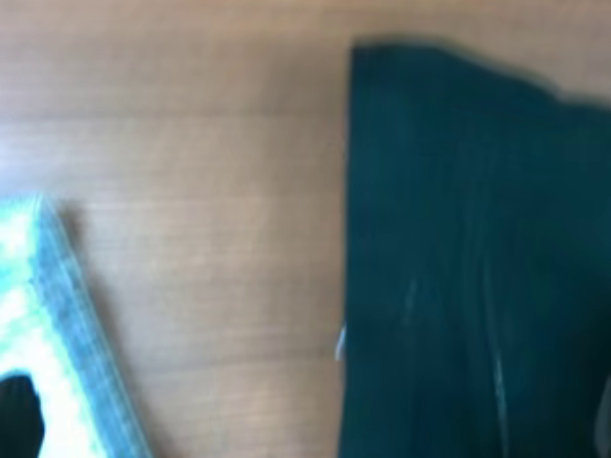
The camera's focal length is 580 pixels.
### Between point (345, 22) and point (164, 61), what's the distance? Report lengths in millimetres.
It comes to 112 millimetres.

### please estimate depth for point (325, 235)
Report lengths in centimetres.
Roughly 32.9 centimetres from the viewpoint.

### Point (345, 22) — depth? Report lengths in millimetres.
The depth is 348 millimetres.

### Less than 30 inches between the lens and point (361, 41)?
Yes

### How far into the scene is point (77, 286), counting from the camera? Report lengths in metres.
It's about 0.296 metres away.

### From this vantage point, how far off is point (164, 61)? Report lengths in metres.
It's roughly 0.332 metres from the lens.

